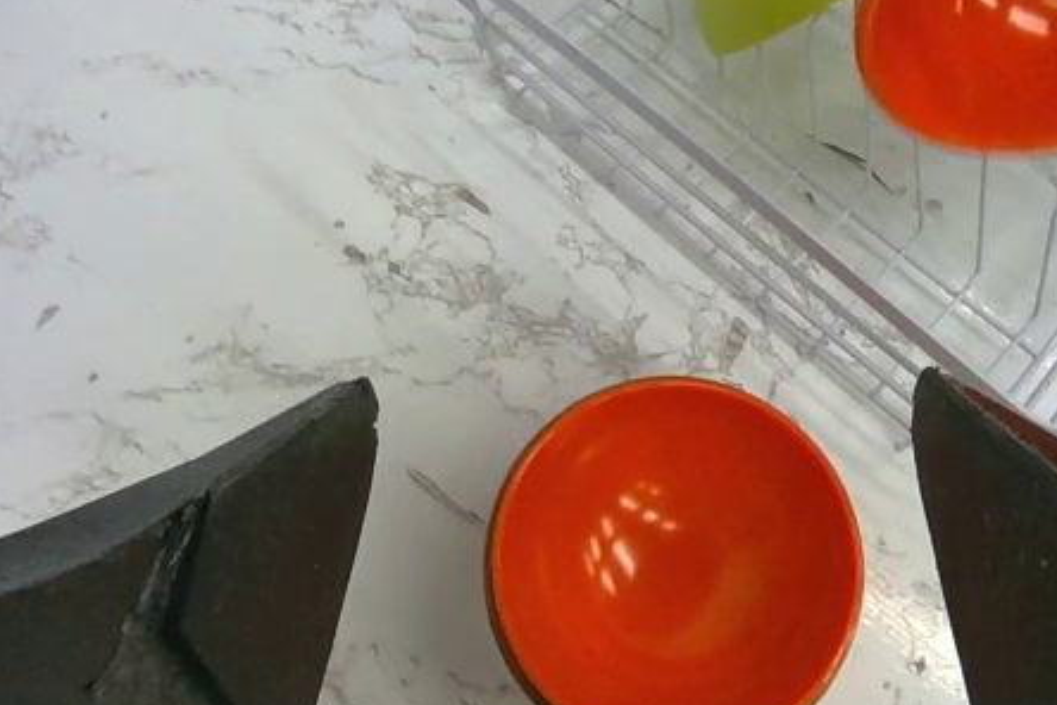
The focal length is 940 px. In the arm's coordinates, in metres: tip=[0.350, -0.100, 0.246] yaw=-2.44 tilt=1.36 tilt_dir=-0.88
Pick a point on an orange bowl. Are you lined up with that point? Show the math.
Orange bowl: at (677, 570)
Where the gripper would land if it went straight down: (637, 584)
Gap right in the image ≈ 0.013 m
Gap up in the image ≈ 0.005 m
Image right, in the arm's axes = (cos(yaw), sin(yaw)) = (cos(-2.44), sin(-2.44)) = (-0.764, -0.645)
Image up, in the arm's axes = (-sin(yaw), cos(yaw)) = (0.645, -0.764)
Move = gap right × image right + gap up × image up = 0.013 × (-0.764, -0.645) + 0.005 × (0.645, -0.764) = (-0.007, -0.012) m
Goal = tip + move = (0.350, -0.100) + (-0.007, -0.012) = (0.343, -0.112) m
Length of the move = √((-0.007)² + (-0.012)²) = 0.014 m
Lined up (within 0.02 m)? 0.014 < 0.02, so yes
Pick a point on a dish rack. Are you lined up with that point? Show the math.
Dish rack: at (1032, 277)
Where the gripper would land if it went straight down: (637, 584)
Gap right in the image ≈ 0.184 m
Gap up in the image ≈ 0.150 m
Image right, in the arm's axes = (cos(yaw), sin(yaw)) = (cos(-2.44), sin(-2.44)) = (-0.764, -0.645)
Image up, in the arm's axes = (-sin(yaw), cos(yaw)) = (0.645, -0.764)
Move = gap right × image right + gap up × image up = 0.184 × (-0.764, -0.645) + 0.150 × (0.645, -0.764) = (-0.044, -0.233) m
Goal = tip + move = (0.350, -0.100) + (-0.044, -0.233) = (0.306, -0.333) m
Length of the move = √((-0.044)² + (-0.233)²) = 0.237 m
Lined up (within 0.02 m)? 0.237 ≥ 0.02, so no
